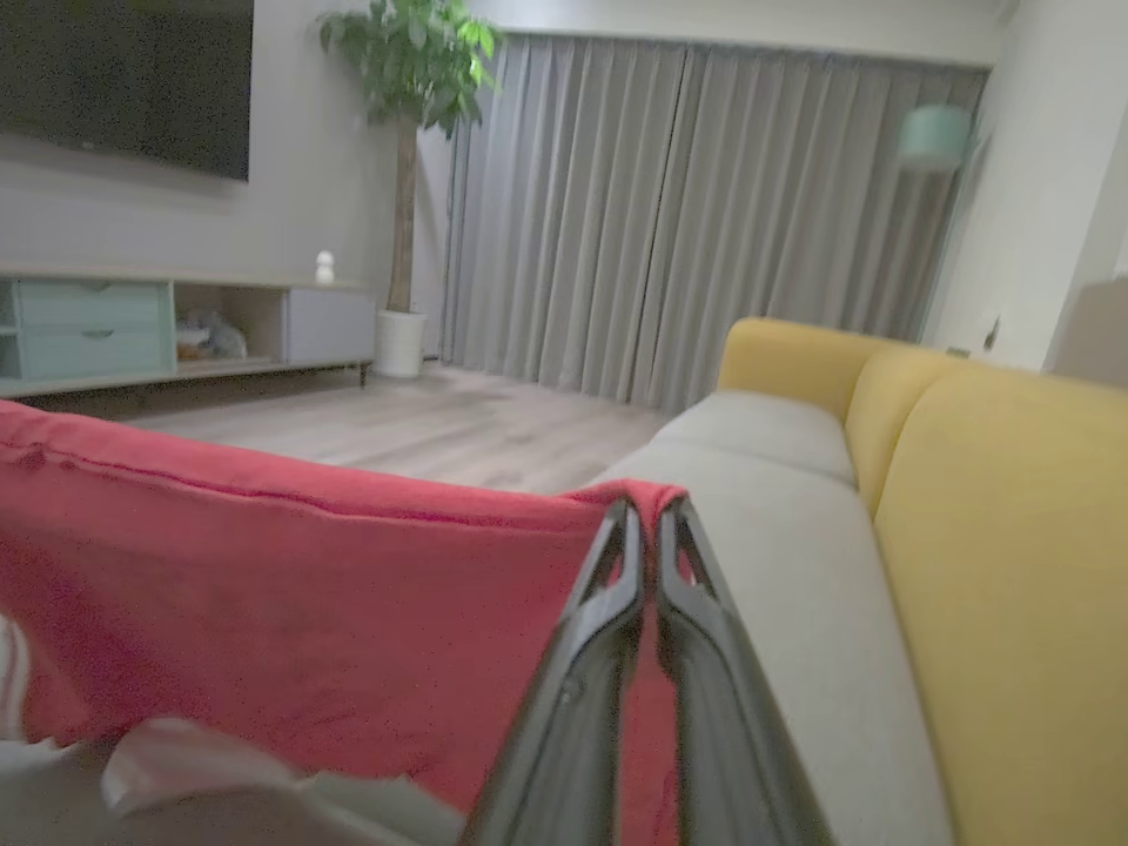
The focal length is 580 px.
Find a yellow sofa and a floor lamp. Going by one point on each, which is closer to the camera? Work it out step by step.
Yellow sofa: pixel (1068, 564), depth ≈ 46.0 cm
Floor lamp: pixel (935, 136), depth ≈ 247.6 cm
Compare the depths: 46.0 < 247.6
Closer: yellow sofa
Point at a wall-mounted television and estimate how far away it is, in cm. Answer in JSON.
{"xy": [68, 81], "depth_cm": 168.8}
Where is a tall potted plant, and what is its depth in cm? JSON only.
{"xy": [410, 72], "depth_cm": 272.1}
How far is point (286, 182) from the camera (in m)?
2.63
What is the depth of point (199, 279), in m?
2.05
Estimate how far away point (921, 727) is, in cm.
55.7
